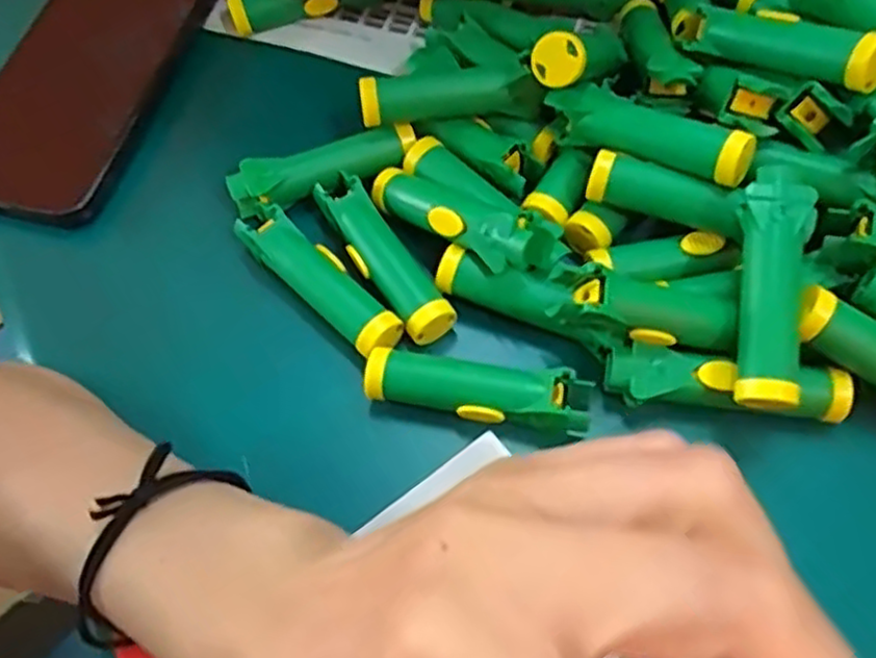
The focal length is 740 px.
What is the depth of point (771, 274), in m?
0.24
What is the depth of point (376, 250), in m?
0.29
